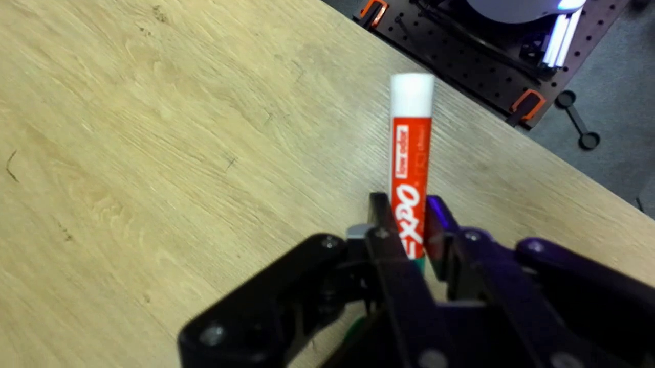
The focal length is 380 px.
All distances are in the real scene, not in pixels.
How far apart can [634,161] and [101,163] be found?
661 mm

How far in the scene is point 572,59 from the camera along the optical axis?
49.9 cm

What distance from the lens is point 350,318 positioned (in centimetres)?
37.4

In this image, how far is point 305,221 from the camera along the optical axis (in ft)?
1.271

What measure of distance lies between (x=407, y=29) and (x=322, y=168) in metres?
0.271

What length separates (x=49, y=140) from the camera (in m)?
0.451

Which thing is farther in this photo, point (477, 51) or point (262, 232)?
point (477, 51)

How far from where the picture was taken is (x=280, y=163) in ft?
1.297

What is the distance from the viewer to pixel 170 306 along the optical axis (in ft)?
1.351

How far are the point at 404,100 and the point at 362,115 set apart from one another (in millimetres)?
227

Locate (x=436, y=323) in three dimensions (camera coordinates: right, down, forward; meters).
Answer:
(0.022, 0.029, 0.078)

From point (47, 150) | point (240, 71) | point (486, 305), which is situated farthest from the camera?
point (47, 150)

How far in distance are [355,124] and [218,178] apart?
159 millimetres

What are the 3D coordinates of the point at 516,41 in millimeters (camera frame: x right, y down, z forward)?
(248, -193, 505)

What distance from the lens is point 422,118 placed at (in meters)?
0.159

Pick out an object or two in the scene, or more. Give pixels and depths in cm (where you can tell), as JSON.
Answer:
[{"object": "cup", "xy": [353, 329]}, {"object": "marker", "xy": [411, 163], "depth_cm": 16.0}]

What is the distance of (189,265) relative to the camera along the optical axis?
0.410 metres

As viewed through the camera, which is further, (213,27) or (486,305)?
(213,27)
